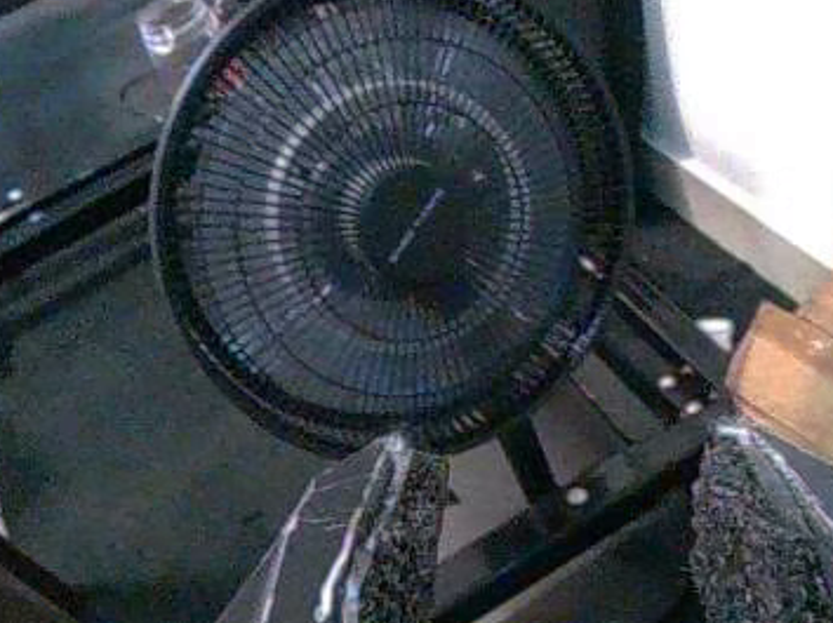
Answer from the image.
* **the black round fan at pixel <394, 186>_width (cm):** 32.2
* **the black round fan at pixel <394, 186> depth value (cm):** 63.8
